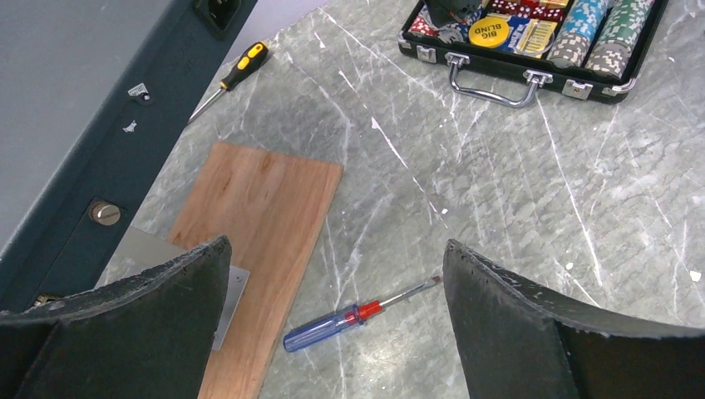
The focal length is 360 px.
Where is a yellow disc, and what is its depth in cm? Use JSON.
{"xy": [488, 33], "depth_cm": 46.9}
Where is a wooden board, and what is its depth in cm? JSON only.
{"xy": [260, 197], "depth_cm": 50.0}
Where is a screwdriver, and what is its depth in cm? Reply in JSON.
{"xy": [327, 326], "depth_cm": 40.2}
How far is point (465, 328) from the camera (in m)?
0.118
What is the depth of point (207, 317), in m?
0.123
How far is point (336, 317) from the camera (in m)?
0.404
